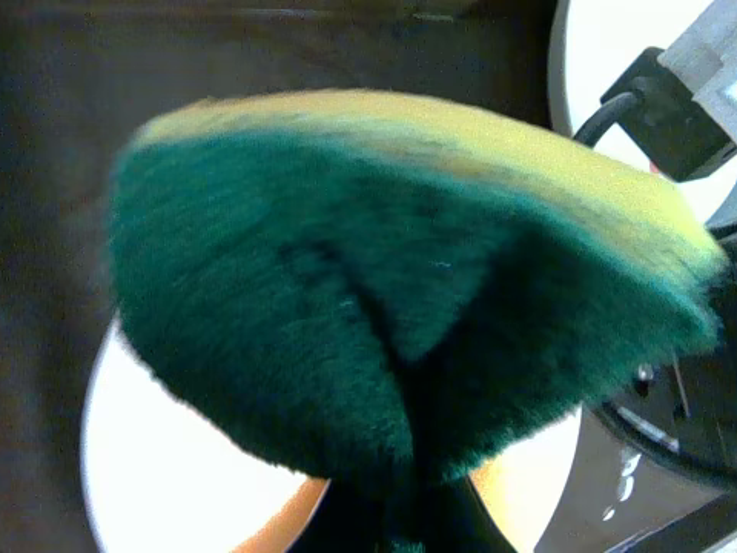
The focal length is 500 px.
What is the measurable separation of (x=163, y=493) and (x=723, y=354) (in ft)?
0.592

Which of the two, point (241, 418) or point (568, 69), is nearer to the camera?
point (241, 418)

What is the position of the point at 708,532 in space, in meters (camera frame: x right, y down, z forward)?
(0.190, 0.143, 0.262)

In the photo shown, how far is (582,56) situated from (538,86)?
0.025m

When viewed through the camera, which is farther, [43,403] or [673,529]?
[673,529]

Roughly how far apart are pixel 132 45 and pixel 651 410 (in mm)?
206

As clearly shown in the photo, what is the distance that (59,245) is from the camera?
0.541 feet

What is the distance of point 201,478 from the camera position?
178 millimetres

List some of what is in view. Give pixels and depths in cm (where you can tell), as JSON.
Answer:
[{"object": "plate", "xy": [175, 447], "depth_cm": 17.6}, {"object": "sponge", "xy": [404, 309]}]

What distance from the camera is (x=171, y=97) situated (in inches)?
6.96

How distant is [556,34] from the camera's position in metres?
0.223

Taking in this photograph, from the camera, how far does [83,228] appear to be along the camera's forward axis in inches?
6.59

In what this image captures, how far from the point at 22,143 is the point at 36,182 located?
12mm

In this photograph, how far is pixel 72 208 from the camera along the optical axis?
16.7 centimetres

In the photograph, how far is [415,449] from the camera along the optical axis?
0.070m

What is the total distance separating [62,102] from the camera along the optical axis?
6.53 inches

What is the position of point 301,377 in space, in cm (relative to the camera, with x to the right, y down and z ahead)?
(-0.9, 1.4, 6.9)

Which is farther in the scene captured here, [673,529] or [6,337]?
[673,529]
